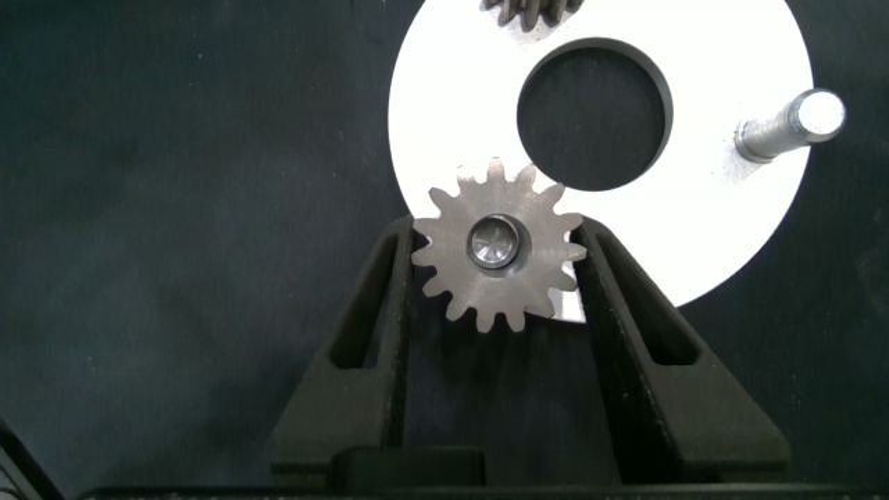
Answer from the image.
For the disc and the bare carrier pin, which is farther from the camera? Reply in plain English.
The disc.
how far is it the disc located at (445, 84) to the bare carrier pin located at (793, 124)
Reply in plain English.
The distance is about 10cm.
